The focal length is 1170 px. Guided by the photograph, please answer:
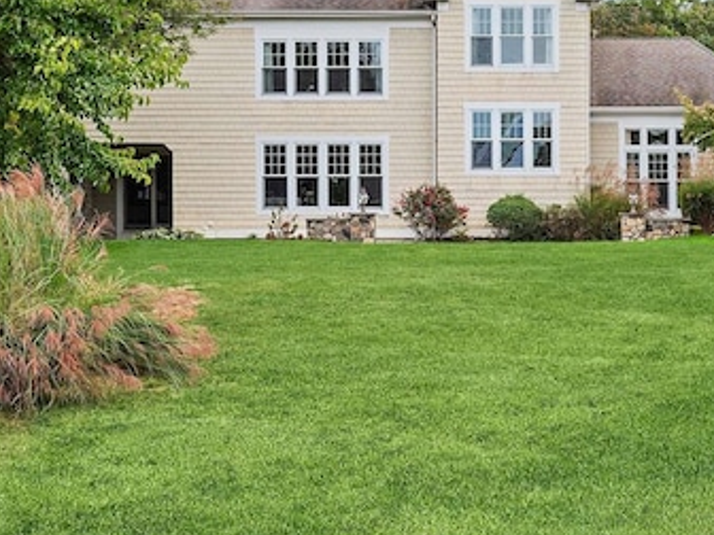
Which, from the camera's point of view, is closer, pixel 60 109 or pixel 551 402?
pixel 551 402

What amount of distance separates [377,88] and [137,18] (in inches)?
344

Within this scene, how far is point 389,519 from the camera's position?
4.81 metres

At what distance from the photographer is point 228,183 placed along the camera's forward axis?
25828 mm

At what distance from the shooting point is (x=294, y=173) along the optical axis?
25641 millimetres

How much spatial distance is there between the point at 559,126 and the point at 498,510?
810 inches

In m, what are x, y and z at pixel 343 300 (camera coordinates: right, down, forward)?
(-0.12, 0.31, 11.08)

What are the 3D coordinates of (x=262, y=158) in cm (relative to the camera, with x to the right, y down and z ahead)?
(-205, -240, 2580)

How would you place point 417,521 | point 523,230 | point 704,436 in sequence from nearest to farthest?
point 417,521
point 704,436
point 523,230

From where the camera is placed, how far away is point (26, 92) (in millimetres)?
12213

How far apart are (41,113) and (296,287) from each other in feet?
10.7

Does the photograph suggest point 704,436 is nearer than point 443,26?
Yes

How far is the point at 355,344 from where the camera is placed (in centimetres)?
863

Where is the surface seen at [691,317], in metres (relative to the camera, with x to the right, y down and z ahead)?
(2.88, 0.44, 9.90)

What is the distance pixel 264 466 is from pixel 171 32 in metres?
19.5

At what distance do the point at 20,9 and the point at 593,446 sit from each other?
27.7ft

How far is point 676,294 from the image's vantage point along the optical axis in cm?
1144

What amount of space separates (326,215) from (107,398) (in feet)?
61.2

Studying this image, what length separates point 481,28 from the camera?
24835 millimetres

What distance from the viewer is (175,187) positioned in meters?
25.9

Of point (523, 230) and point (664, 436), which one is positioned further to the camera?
point (523, 230)

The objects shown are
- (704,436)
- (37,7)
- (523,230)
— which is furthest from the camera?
(523,230)

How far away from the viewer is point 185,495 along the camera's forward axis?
526cm
